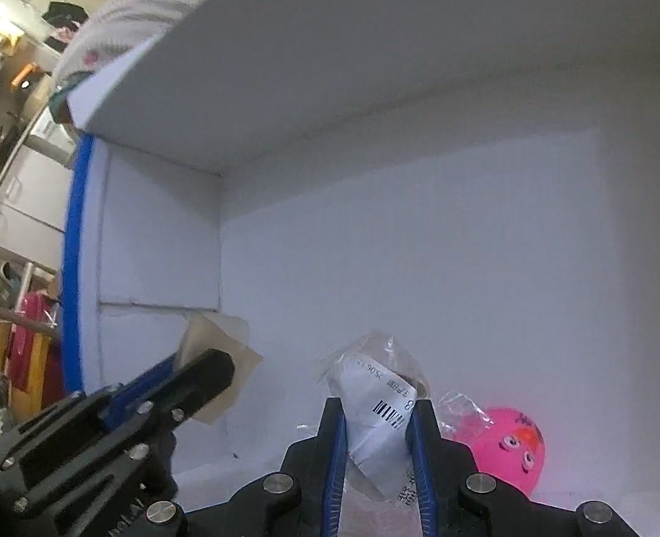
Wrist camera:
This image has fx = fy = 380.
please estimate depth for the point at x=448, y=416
149 mm
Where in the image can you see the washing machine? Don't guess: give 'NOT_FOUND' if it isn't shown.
NOT_FOUND
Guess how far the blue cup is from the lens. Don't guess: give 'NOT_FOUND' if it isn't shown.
NOT_FOUND
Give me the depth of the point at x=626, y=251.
129 mm
